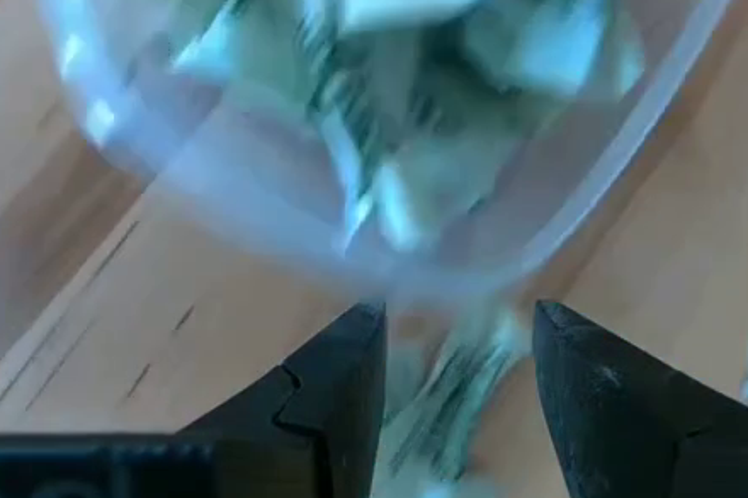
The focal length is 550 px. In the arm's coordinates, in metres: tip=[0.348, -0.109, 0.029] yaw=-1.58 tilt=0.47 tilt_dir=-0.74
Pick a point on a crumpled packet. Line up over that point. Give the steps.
Crumpled packet: at (447, 407)
Spot straight below the gripper: (419, 309)
Error right in the image ≈ 0.004 m
Error up in the image ≈ -0.022 m
Image right, in the arm's axes = (cos(yaw), sin(yaw)) = (cos(-1.58), sin(-1.58)) = (-0.009, -1.000)
Image up, in the arm's axes = (-sin(yaw), cos(yaw)) = (1.000, -0.009)
Move = error right · image right + error up · image up = 0.004 · (-0.009, -1.000) + (-0.022) · (1.000, -0.009) = (-0.022, -0.004) m
New position = tip + move = (0.348, -0.109) + (-0.022, -0.004) = (0.326, -0.113) m
Distance to move = √((-0.022)² + (-0.004)²) = 0.022 m
Lined up to begin with (within 0.02 m)? 0.022 ≥ 0.02, so no
